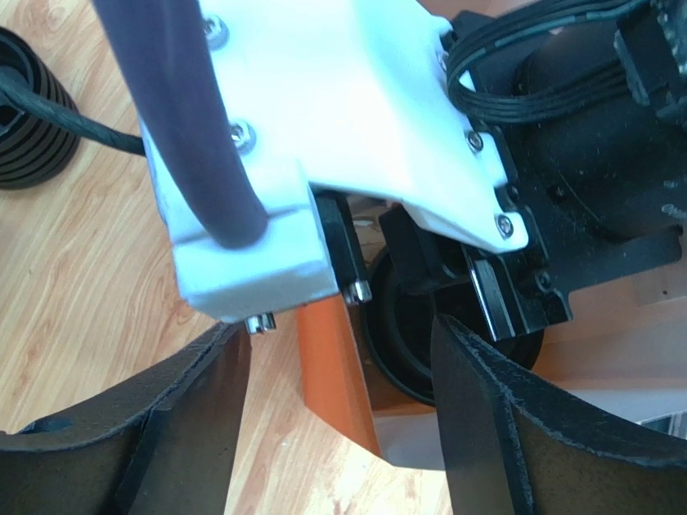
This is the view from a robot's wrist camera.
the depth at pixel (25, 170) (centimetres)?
35.3

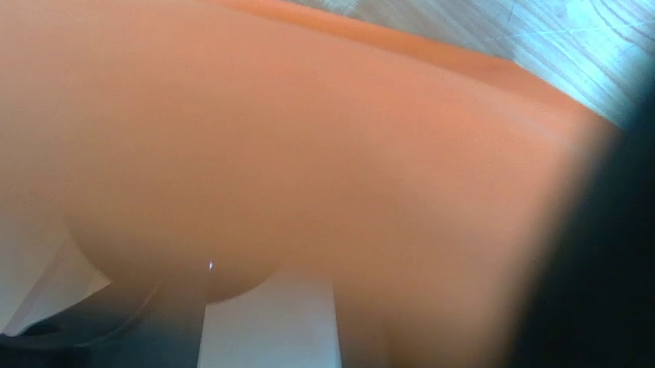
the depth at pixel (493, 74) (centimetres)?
27.3

